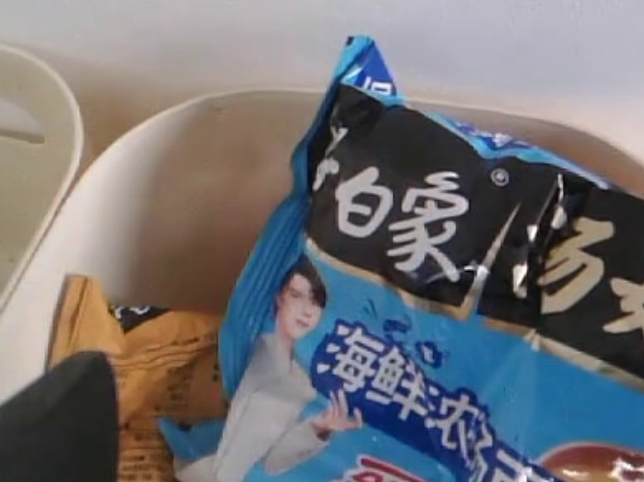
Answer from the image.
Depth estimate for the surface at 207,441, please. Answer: 9.4 inches.
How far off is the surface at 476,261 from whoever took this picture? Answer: Approximately 7.1 inches.
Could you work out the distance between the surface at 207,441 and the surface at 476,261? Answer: It comes to 4.1 inches.
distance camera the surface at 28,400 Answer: It's 4.1 inches away.
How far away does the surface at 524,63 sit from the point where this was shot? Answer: That's 8.7 inches.
